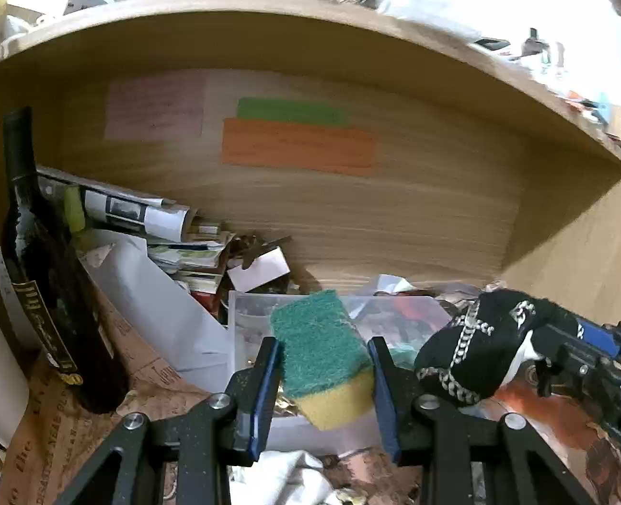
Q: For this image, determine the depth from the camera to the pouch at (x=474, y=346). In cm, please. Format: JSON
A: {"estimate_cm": 14.8}
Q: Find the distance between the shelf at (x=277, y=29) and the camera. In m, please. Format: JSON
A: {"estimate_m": 0.161}
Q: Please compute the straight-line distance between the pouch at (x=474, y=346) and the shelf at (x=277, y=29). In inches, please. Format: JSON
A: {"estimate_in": 9.6}
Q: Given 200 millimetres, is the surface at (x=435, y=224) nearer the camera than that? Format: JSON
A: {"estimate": false}
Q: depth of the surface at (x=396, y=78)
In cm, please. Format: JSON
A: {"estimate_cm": 26.9}
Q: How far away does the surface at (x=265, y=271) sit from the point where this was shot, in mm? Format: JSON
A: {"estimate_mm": 359}
